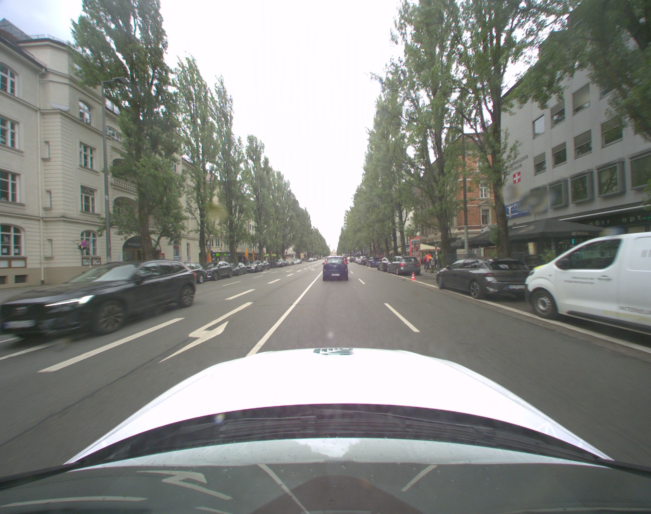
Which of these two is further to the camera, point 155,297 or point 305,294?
point 305,294

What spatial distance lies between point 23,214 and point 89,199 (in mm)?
5849

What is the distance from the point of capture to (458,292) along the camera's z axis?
989 cm

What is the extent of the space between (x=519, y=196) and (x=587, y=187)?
6572 millimetres

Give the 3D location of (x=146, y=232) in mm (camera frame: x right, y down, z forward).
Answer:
(-15736, -1981, 20882)

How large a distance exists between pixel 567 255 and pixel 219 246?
59428mm

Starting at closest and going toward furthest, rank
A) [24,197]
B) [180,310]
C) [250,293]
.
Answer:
[180,310] < [250,293] < [24,197]

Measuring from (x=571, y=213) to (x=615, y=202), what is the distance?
9.27 ft

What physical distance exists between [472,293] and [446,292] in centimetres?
158

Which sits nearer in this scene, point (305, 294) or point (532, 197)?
point (305, 294)

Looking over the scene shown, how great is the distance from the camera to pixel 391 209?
3696 centimetres

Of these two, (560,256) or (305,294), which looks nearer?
(560,256)

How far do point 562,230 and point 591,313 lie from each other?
11.2 meters

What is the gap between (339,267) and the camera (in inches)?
595

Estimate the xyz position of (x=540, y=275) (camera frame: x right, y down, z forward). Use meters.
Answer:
(5.01, 0.46, 5.79)

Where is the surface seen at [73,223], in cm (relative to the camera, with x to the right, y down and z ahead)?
(-2191, -274, 2083)

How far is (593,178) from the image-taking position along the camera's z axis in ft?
52.5

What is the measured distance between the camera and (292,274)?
924 inches

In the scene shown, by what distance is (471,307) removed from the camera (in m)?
6.91

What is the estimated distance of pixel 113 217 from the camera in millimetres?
20426

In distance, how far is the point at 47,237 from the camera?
20.0 metres

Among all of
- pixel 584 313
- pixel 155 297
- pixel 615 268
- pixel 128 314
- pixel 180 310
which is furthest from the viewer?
pixel 180 310

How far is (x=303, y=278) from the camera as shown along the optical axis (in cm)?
1837
